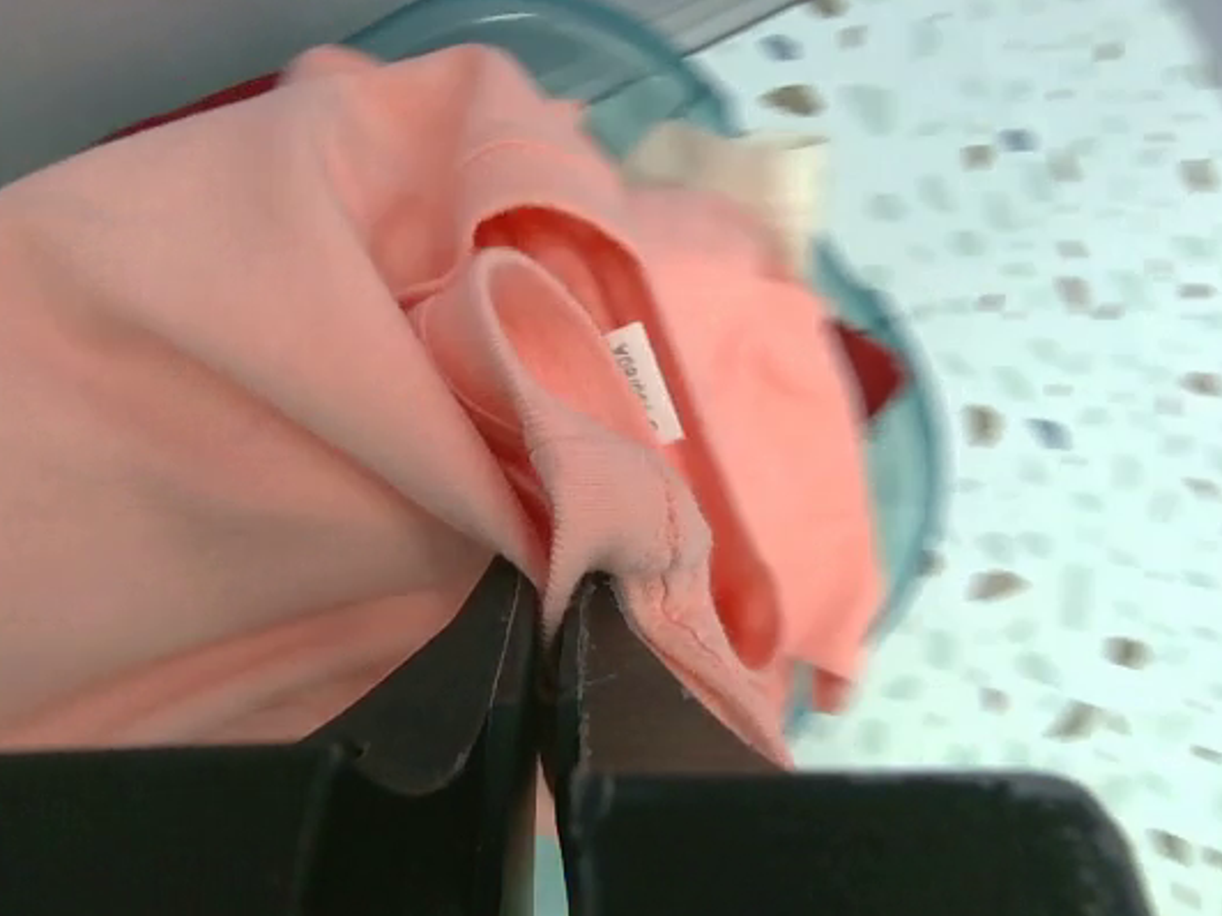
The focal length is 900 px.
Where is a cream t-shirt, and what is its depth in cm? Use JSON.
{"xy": [744, 171], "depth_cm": 28.9}
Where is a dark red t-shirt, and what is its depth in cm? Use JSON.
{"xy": [871, 371], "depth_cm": 30.0}
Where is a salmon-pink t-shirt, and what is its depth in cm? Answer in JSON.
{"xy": [178, 415], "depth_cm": 14.4}
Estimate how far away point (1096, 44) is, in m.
0.468
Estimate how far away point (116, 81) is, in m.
0.252
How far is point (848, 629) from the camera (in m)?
0.268
